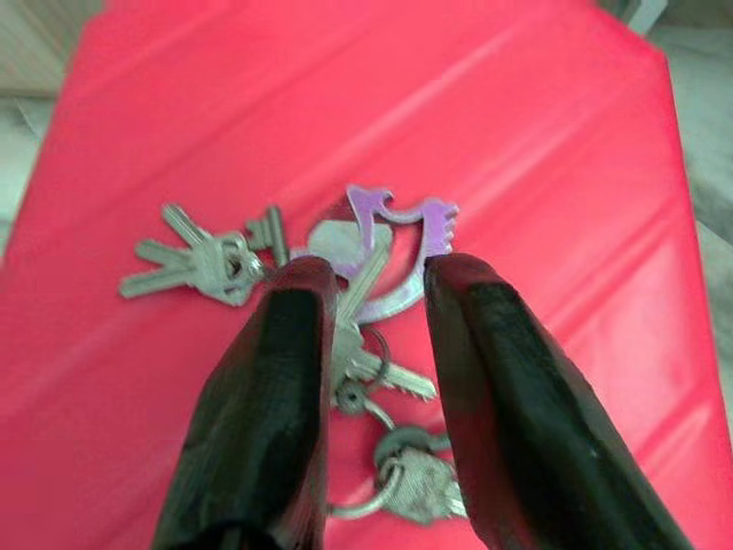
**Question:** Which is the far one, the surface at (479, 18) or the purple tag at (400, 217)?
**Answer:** The surface at (479, 18)

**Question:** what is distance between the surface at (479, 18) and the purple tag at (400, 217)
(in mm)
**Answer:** Around 96 mm

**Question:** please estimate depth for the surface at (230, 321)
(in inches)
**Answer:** Around 6 in

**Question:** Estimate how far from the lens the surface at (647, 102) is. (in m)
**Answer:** Around 0.17 m

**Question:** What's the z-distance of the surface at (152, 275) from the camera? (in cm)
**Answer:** Around 15 cm

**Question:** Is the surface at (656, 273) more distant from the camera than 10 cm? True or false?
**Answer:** True

